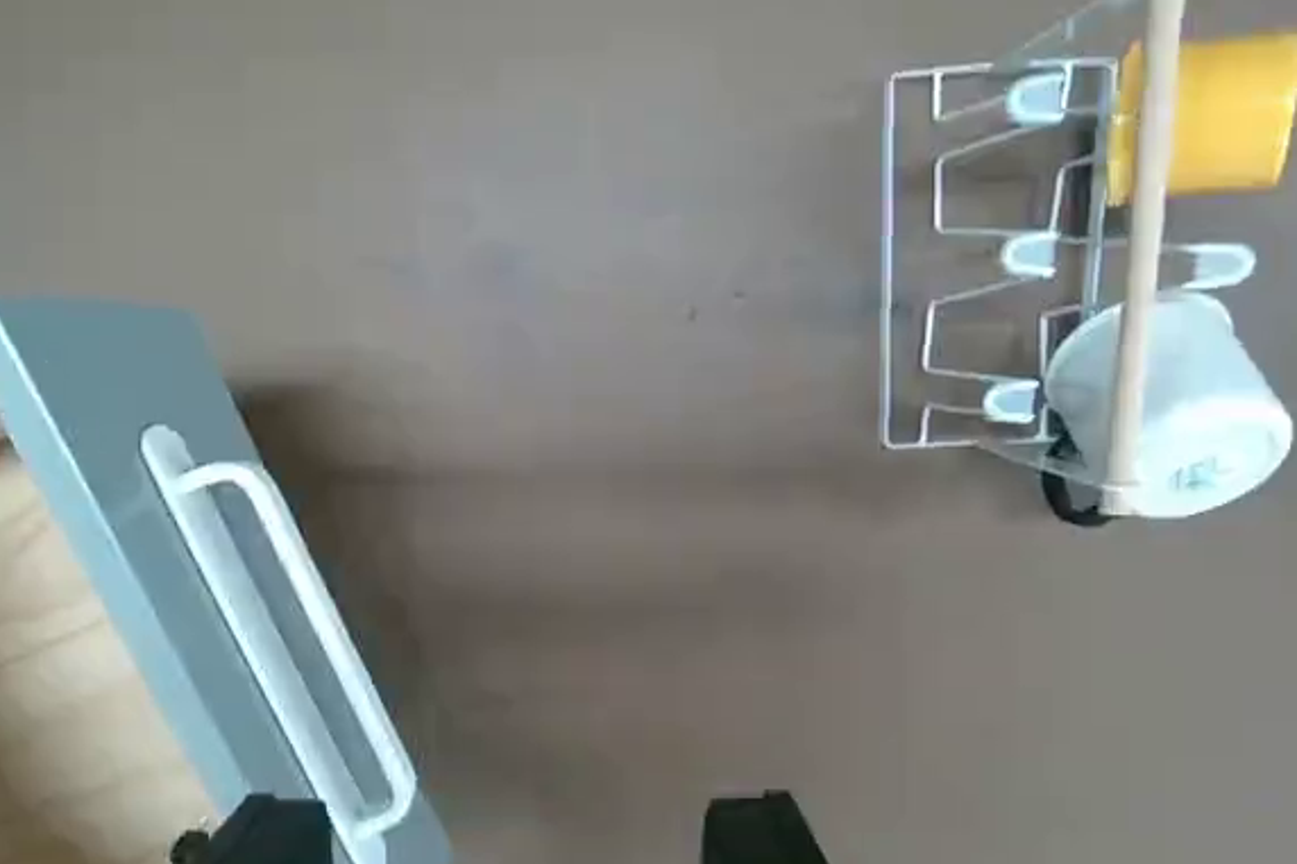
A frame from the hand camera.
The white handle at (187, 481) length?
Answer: I'd put the white handle at (187, 481) at 16.6 cm.
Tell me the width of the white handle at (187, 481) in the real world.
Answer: Probably around 3.9 cm.
